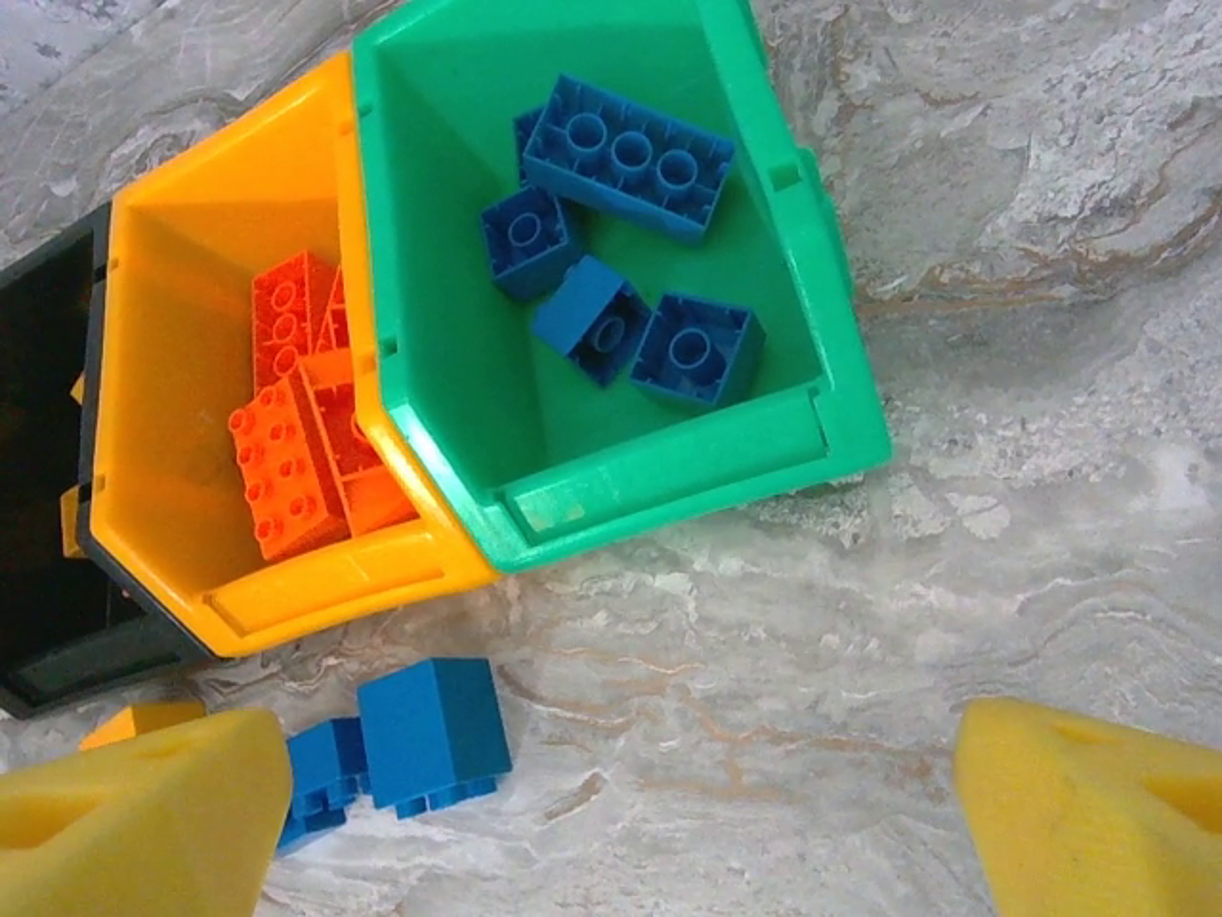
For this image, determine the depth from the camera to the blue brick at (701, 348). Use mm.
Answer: 234
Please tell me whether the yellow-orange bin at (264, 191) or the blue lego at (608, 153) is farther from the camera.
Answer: yellow-orange bin
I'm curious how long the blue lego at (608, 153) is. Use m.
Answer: 0.064
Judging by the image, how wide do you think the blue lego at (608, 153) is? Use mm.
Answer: 35
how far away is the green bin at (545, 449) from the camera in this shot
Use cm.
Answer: 26.4
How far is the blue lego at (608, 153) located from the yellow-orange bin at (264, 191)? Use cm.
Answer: 14.1
